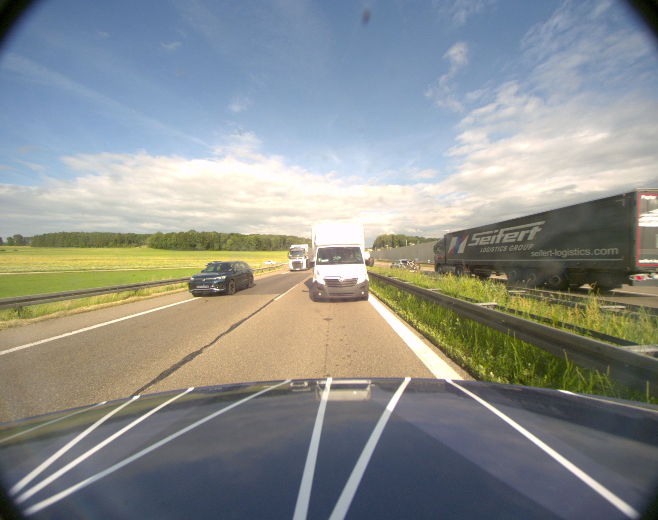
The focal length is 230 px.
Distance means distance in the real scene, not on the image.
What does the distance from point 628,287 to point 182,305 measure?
17070mm

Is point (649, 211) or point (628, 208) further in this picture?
point (628, 208)

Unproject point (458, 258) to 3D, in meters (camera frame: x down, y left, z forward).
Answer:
(-0.37, -10.99, 19.87)

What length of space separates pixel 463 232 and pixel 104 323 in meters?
21.7

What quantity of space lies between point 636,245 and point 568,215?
2787 mm

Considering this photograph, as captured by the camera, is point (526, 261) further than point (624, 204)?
Yes

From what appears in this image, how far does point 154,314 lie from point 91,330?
1.81 metres

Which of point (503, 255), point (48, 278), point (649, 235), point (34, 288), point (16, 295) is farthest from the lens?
point (48, 278)

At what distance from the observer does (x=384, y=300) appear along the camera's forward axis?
8.31 m

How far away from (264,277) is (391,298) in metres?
17.3

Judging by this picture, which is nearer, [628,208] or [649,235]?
[649,235]

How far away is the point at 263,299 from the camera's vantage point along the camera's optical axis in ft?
34.0

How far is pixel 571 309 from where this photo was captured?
15.6 feet

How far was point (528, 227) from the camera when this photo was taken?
1271cm

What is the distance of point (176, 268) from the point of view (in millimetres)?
67738

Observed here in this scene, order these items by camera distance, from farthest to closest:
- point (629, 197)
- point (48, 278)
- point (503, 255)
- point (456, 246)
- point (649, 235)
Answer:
1. point (48, 278)
2. point (456, 246)
3. point (503, 255)
4. point (629, 197)
5. point (649, 235)

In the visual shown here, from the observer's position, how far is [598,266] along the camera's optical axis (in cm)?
926

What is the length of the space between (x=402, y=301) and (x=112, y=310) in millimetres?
10796

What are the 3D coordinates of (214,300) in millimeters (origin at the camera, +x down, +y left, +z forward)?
(1716, 5264, 10485)

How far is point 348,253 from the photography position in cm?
1032

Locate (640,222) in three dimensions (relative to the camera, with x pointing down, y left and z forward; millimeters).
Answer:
(-1380, -10802, 8035)

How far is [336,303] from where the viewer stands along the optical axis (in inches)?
342

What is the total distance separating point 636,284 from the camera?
8269 millimetres
